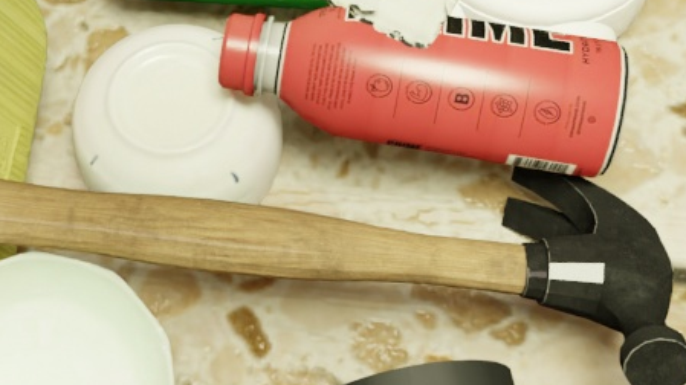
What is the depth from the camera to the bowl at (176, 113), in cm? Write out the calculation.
Edges: (71, 118), (282, 118)
Physical size parallel to the image plane ≈ 10.2 cm
Apparent size = 282 - 71 = 211 px
Focal length ≈ 1400 px
Depth = focal length × physical size / apparent size = 1400 × 10.2 / 211 = 67.7 cm
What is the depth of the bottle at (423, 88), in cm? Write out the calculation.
Edges: (221, 52), (623, 111)
Physical size parallel to the image plane ≈ 18.3 cm
Apparent size = √((623 - 221)² + (111 - 52)²) = 406 px
Depth = focal length × physical size / apparent size = 1400 × 18.3 / 406 = 63.1 cm
